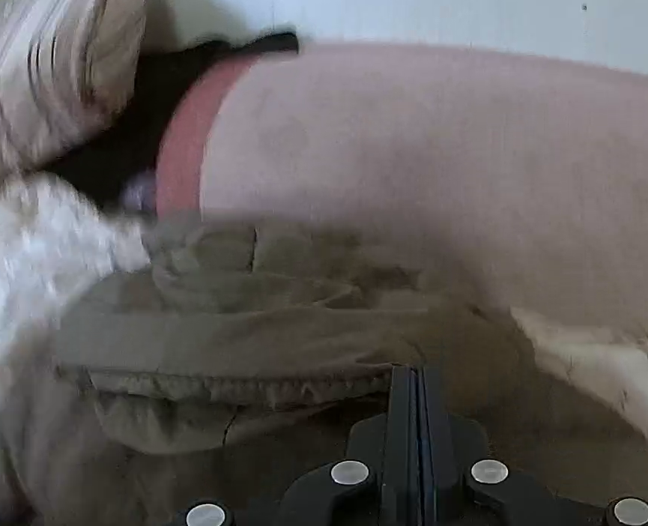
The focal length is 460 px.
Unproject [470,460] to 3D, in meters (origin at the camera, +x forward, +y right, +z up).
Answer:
(0.078, 0.026, -0.037)

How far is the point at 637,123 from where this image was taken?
0.362m

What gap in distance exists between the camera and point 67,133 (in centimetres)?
52.7

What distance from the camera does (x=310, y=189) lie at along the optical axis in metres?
0.425

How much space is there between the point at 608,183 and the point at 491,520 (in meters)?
0.383

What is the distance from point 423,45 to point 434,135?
263 millimetres

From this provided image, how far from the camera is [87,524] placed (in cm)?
19.3

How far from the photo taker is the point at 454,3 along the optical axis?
1.763ft

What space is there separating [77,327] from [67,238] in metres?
0.323

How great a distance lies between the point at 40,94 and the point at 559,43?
68.6 centimetres

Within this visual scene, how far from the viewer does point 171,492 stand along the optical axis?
0.687 feet

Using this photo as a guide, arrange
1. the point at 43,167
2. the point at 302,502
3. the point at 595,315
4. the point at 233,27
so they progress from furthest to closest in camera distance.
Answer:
the point at 233,27 > the point at 43,167 > the point at 595,315 > the point at 302,502

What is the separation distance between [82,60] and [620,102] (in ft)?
2.007

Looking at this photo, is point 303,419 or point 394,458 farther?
point 303,419

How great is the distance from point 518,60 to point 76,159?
0.609 meters

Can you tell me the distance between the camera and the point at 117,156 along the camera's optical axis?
0.574 metres

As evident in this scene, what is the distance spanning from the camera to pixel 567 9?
487 mm

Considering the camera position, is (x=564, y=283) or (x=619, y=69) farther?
(x=619, y=69)

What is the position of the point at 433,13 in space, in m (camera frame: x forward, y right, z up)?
(0.555, 0.138, 0.345)

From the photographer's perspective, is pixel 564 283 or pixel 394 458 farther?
pixel 564 283

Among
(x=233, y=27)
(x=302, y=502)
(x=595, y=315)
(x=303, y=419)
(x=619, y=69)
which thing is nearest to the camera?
(x=302, y=502)

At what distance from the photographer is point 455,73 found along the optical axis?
0.453 m

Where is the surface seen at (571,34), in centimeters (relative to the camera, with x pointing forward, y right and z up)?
(50.3, 32.4, 31.6)
